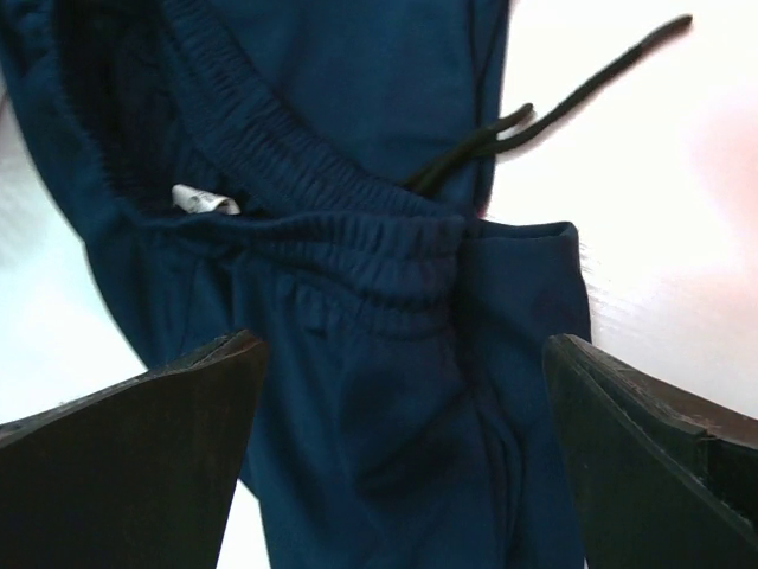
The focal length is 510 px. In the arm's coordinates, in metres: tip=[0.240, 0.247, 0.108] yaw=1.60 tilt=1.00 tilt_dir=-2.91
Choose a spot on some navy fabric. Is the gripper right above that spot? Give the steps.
Navy fabric: pixel (405, 299)
Where the gripper would land: (430, 343)
Offset right in the image ≈ -0.007 m
Offset up in the image ≈ 0.015 m
Image right, in the arm's axes = (cos(yaw), sin(yaw)) = (cos(1.60), sin(1.60)) = (-0.029, 1.000)
Image up, in the arm's axes = (-sin(yaw), cos(yaw)) = (-1.000, -0.029)
Move = offset right × image right + offset up × image up = -0.007 × (-0.029, 1.000) + 0.015 × (-1.000, -0.029) = (-0.015, -0.007) m
New position = tip + move = (0.240, 0.247) + (-0.015, -0.007) = (0.225, 0.240) m
Distance to move = √((-0.015)² + (-0.007)²) = 0.017 m
Lined up (within 0.02 m)? 0.017 < 0.02, so yes
